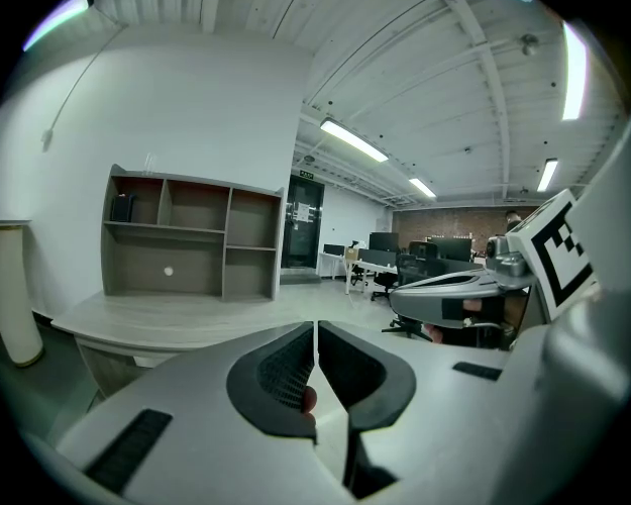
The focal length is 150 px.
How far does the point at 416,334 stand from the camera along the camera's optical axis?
1446 mm

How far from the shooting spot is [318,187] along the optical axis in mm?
3957

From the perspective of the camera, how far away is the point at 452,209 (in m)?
3.65

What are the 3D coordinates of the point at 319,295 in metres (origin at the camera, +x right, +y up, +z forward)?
(0.078, -0.835, 2.900)

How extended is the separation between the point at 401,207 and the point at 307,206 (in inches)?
140.76

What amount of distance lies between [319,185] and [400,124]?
8.408 ft

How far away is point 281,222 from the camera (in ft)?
2.78

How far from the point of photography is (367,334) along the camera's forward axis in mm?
76

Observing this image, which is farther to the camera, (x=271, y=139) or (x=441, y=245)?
(x=441, y=245)

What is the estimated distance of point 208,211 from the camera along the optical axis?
2.163 ft

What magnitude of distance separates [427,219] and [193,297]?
19.131 feet

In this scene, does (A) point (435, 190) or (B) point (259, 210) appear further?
(A) point (435, 190)

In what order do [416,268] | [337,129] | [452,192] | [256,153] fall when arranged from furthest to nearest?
[452,192], [337,129], [416,268], [256,153]

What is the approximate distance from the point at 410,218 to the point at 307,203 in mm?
3708

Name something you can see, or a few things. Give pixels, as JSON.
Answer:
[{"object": "desk", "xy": [174, 322]}]

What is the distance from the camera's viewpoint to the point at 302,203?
12.486 ft

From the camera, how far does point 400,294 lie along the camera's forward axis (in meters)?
0.12

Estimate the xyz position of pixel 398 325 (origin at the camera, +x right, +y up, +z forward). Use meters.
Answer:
(1.136, -1.011, 1.840)
